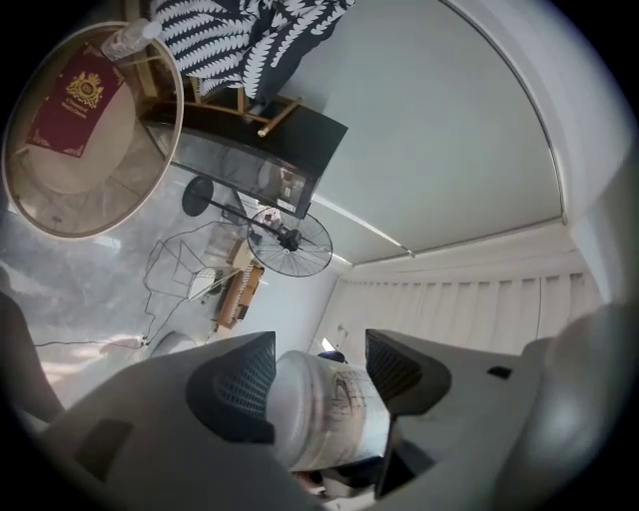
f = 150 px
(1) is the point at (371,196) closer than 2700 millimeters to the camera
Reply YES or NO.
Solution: YES
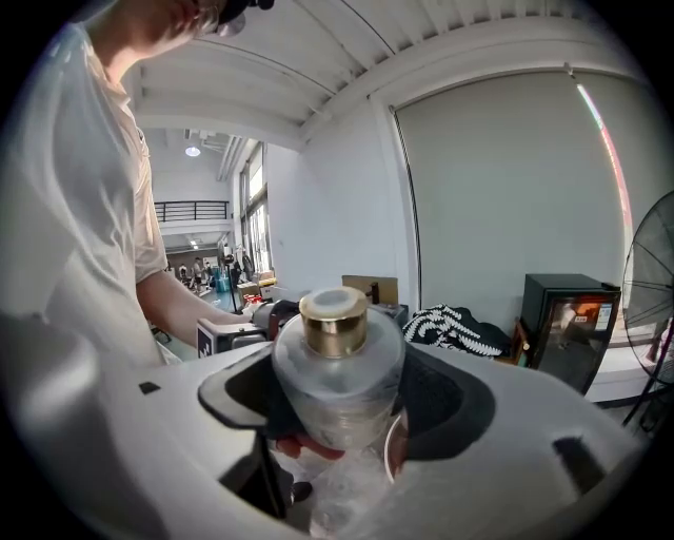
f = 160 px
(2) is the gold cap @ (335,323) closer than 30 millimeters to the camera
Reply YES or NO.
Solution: NO
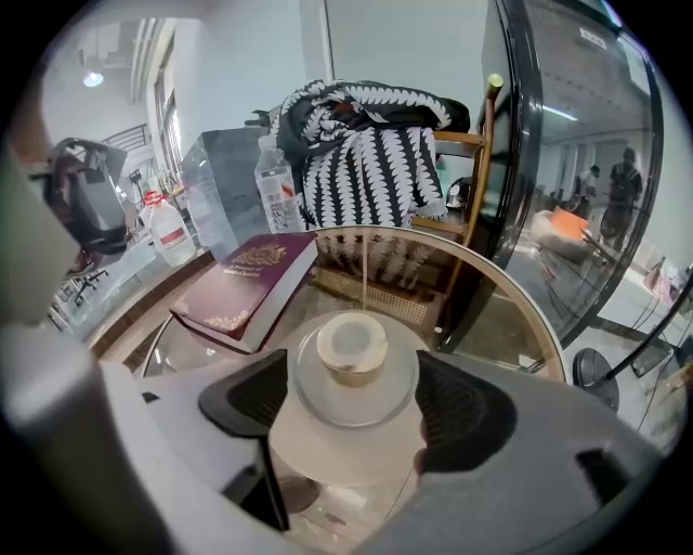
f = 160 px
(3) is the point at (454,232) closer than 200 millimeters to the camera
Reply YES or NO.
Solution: NO
